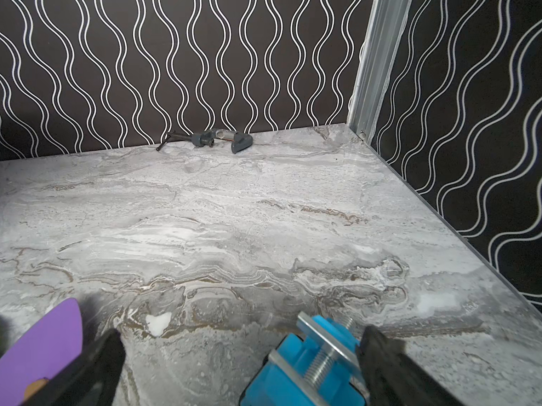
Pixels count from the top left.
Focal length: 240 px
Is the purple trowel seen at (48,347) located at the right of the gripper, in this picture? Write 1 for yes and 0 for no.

0

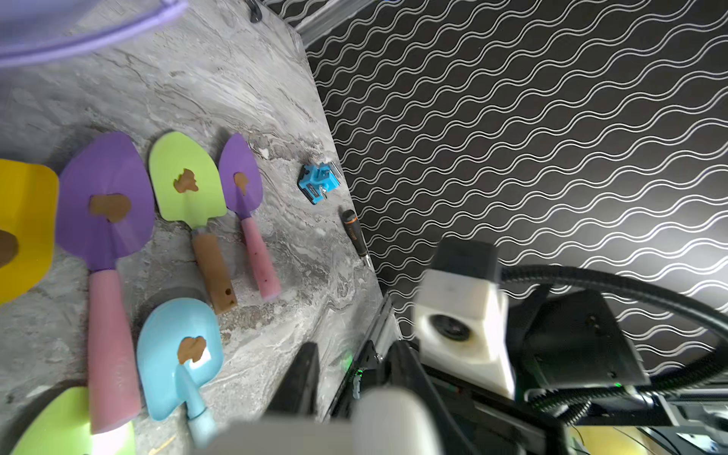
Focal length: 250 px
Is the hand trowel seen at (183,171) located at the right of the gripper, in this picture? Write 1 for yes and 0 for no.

0

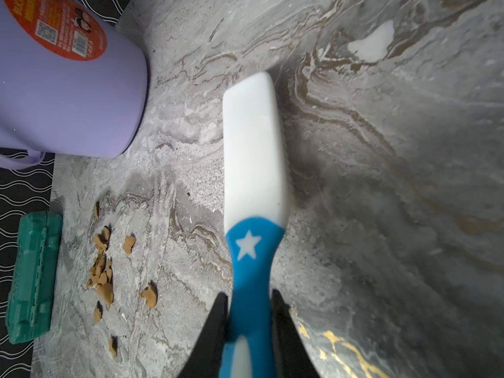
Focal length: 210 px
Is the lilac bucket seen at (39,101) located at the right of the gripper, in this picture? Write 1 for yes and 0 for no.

0

